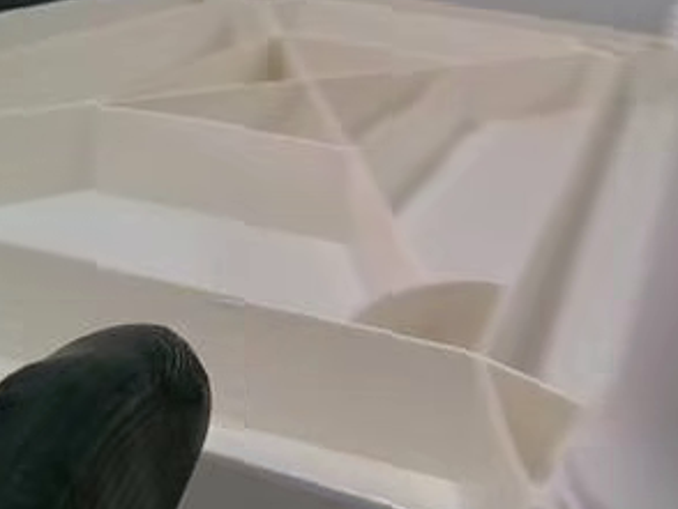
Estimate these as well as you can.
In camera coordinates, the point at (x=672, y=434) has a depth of 10.9 centimetres.
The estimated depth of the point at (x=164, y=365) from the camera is 9.0 centimetres.
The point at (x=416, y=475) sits 16.5 centimetres from the camera.
